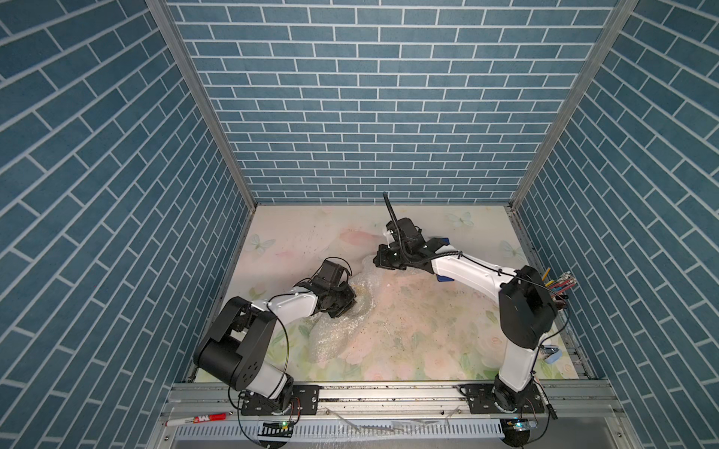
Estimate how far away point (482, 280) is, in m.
0.540
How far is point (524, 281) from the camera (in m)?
0.535
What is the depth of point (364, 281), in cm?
90.8
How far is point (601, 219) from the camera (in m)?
0.805
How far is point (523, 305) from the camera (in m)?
0.493
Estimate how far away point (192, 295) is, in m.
0.860
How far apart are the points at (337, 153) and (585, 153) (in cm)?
83.4
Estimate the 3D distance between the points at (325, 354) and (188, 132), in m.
0.802
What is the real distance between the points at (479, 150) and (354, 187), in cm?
52.4
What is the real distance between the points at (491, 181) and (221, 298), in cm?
116.6
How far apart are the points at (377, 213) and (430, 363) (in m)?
0.628
